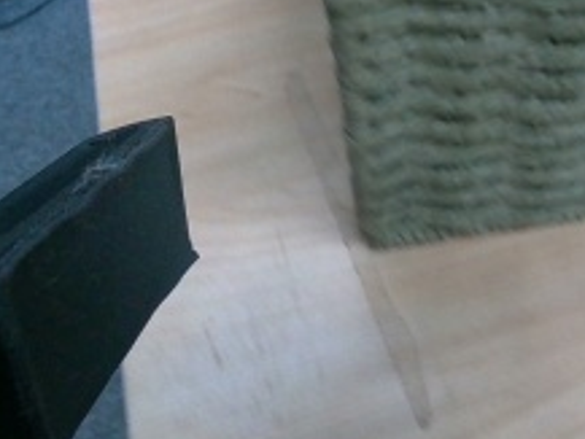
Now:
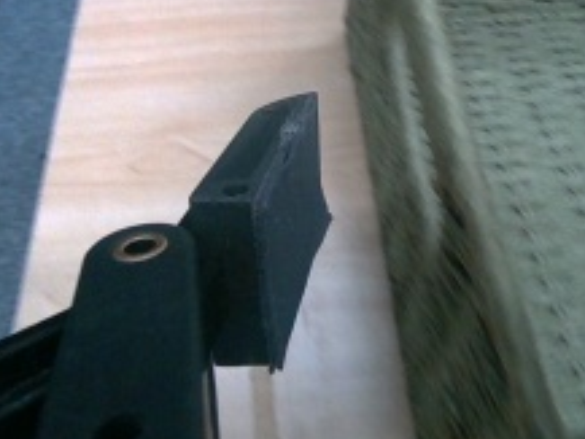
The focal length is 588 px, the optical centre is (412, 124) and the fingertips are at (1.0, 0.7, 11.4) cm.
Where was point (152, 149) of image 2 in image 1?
[199, 95]
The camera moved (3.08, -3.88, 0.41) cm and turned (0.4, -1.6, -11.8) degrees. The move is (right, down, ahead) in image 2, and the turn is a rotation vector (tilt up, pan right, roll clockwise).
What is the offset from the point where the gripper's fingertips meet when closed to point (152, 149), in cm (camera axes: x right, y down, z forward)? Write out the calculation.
In image 1: (199, 95)
Lens distortion: small
With the camera's turn undone = (199, 95) rotated by (-0.4, 1.6, 11.8) degrees = (227, 59)
Parallax in y = 59 - 149 = -90 px
Pixels from centre = 59 - 124 = -65 px
Depth = (focal length * move down - pixels from centre * move ahead) / parallax = (588 * (-3.88) - (-65) * 0.41) / (-90) = (-2281.44 - (-26.65)) / (-90) = -2254.79 / (-90) = 25.1 cm
Right of the camera = (x - centre x) * depth / focal length = (152 - 412) * 25.1 / 588 = -11.1 cm
Down from the camera = (y - centre y) * depth / focal length = (149 - 124) * 25.1 / 588 = 1.1 cm
Offset = (right, down, depth) - fingertips = (-11.1, 1.1, 25.1) - (1.0, 0.7, 11.4) = (-12.1, 0.4, 13.7) cm
If I closed now, would that point be between the fingertips? no
